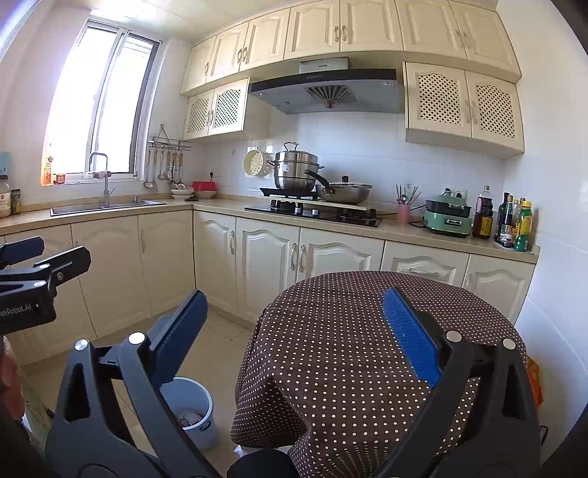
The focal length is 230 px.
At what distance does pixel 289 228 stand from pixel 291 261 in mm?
165

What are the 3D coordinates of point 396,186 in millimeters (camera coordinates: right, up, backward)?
(647, 256, -1355)

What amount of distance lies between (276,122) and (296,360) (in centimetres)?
175.9

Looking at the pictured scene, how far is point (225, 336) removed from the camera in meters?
1.274

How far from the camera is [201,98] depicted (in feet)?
5.386

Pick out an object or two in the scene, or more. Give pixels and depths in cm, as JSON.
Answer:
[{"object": "brown white-dotted cloth", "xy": [367, 349], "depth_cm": 30.7}]

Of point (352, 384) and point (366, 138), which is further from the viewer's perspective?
point (366, 138)

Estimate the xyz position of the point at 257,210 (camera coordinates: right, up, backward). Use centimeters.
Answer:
(-21.4, 9.0, -125.0)

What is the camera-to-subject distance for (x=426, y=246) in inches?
33.16

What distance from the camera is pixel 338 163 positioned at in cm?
151.8

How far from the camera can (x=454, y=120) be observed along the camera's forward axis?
35.06 inches

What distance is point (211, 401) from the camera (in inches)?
21.15

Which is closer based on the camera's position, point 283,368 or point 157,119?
point 283,368

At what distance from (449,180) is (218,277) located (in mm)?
1635

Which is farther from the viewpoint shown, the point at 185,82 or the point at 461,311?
the point at 185,82

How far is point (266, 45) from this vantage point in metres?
1.179

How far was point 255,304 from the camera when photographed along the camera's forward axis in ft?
4.251

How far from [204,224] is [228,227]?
8.66 inches
